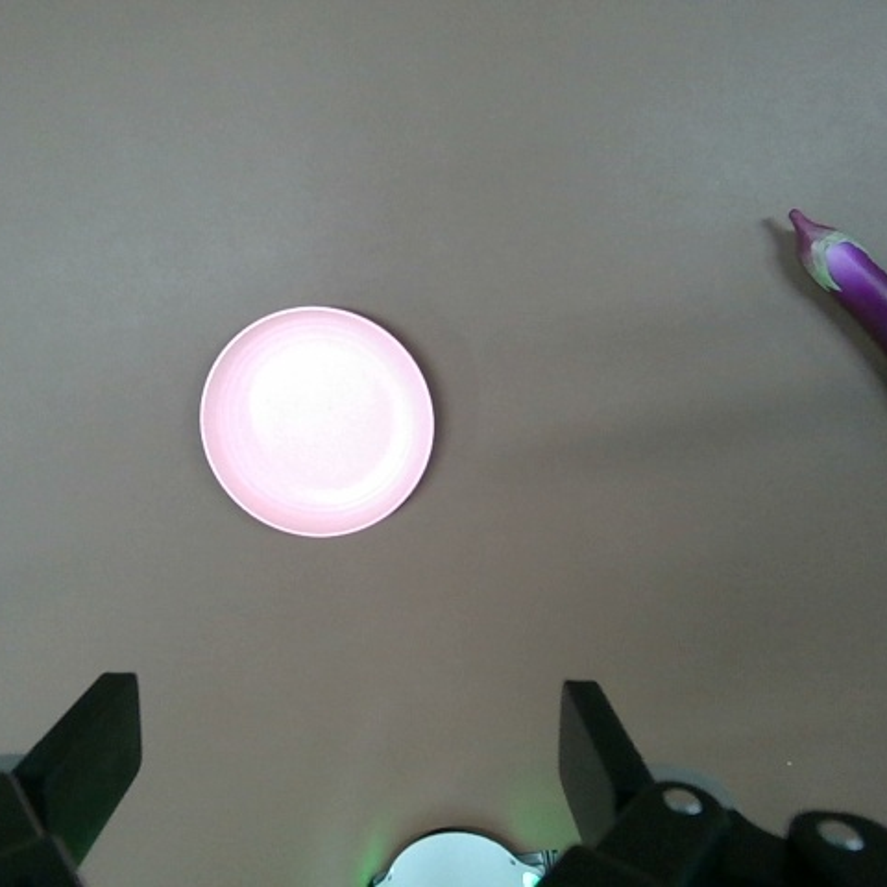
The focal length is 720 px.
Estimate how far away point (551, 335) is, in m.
0.605
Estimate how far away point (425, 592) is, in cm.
66.3
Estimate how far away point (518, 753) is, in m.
0.700
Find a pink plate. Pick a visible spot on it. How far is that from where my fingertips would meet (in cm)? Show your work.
Where the fingertips would meet: pixel (350, 722), depth ~ 16.4 cm
Pink plate: pixel (318, 416), depth ~ 62.2 cm
Ahead = object depth - fingertip depth = 62.2 - 16.4 = 45.8 cm
Right of the fingertips ~ -5.6 cm
Down from the fingertips ~ -9.2 cm
Distance = sqrt(ahead**2 + right**2 + down**2) = sqrt(45.8**2 + (-5.6)**2 + (-9.2)**2) = 47.0 cm
